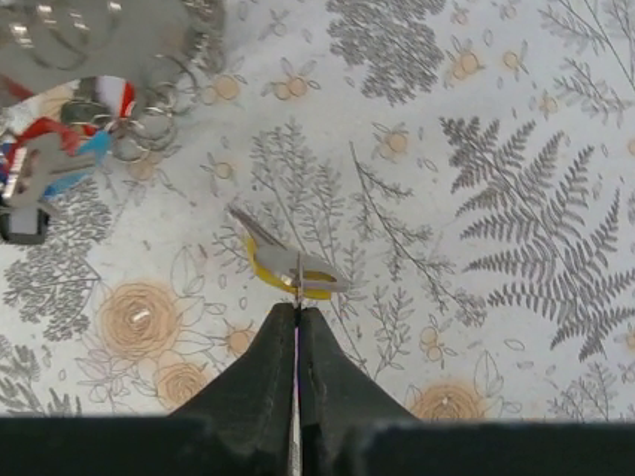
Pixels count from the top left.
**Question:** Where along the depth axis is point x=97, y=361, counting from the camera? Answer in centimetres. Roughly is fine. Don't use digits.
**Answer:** Twenty-nine centimetres.

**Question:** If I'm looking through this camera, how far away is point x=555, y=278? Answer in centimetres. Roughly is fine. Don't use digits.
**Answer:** Thirty-three centimetres.

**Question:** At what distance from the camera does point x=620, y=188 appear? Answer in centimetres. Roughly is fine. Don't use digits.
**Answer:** Thirty-three centimetres.

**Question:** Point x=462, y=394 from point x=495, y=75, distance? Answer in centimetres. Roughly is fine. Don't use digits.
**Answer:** Seventeen centimetres.

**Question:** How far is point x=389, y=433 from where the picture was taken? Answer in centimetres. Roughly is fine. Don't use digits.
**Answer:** Three centimetres.

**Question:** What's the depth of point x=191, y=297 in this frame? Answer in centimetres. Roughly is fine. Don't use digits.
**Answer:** Thirty centimetres.

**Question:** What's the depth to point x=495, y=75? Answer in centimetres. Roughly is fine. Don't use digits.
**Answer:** Thirty-two centimetres.

